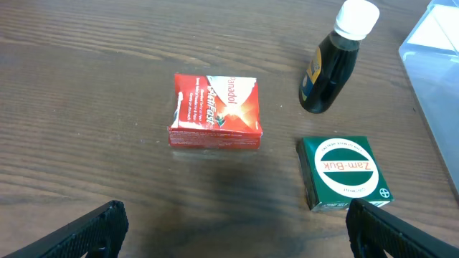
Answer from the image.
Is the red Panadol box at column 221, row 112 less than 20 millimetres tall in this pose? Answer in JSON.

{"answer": false}

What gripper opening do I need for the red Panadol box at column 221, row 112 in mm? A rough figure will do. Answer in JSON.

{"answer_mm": 76}

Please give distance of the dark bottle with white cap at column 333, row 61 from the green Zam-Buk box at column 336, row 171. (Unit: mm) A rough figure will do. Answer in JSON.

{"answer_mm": 100}

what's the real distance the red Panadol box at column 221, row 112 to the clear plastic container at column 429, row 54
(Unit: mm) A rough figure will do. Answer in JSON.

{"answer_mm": 312}

